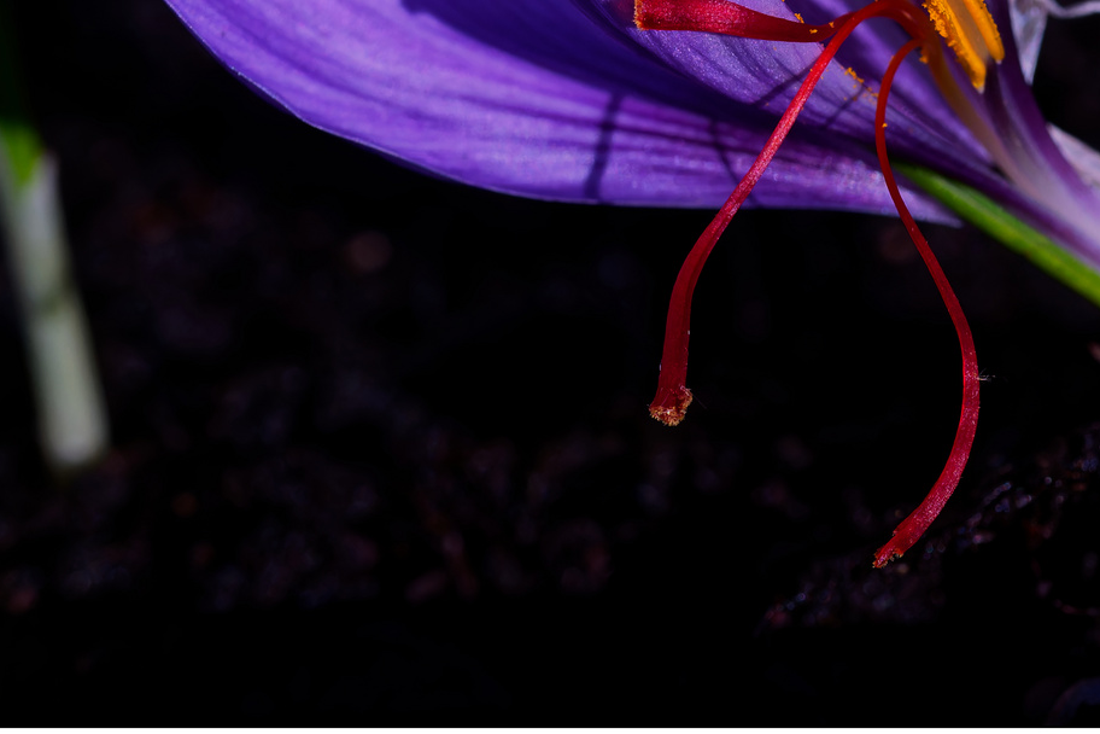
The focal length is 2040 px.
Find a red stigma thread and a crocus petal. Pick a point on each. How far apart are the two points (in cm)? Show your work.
Red stigma thread: pixel (680, 302), depth ≈ 8.7 cm
Crocus petal: pixel (417, 27), depth ≈ 9.3 cm
Offset across the image ≈ 1.7 cm
Depth offset = 9.3 - 8.7 = 0.6 cm
Total distance = sqrt(offset across the image^2 + depth offset^2) = sqrt(1.7^2 + 0.6^2) = 1.8 cm
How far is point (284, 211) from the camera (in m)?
0.154
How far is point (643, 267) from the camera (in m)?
0.145
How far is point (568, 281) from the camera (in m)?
0.143
